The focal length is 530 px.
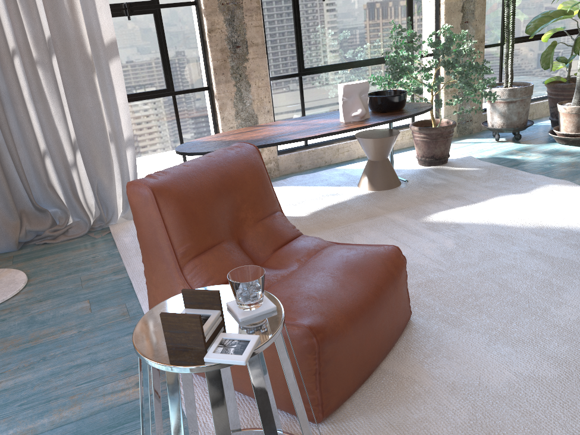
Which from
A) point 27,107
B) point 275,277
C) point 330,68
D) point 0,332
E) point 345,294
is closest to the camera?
point 345,294

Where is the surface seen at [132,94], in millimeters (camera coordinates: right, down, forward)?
(-1177, -919, 3942)

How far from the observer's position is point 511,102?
15.4 ft

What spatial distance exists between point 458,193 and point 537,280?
1314 millimetres

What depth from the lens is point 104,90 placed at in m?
3.62

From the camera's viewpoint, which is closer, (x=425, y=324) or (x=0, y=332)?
(x=425, y=324)

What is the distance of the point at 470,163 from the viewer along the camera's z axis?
4338mm

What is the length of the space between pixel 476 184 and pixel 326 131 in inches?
47.6

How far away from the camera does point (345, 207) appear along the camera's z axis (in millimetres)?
3623

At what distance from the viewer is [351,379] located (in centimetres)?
180

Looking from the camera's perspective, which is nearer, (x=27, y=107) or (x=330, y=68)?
(x=27, y=107)

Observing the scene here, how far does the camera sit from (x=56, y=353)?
2.29m

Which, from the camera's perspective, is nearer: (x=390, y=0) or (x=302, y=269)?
(x=302, y=269)

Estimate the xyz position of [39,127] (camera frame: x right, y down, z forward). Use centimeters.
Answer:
(-168, -60, 354)

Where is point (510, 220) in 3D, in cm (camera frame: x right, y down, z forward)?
(131, 2, 314)

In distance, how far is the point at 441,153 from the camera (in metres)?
4.30

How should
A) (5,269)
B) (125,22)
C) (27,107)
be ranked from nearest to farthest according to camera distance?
(5,269) < (27,107) < (125,22)

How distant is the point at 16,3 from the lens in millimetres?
3246

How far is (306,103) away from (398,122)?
1006mm

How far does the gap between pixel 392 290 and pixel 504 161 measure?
2761 millimetres

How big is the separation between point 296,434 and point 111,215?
2.51m

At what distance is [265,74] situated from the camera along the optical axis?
4.25 meters

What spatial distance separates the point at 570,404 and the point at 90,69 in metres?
3.23
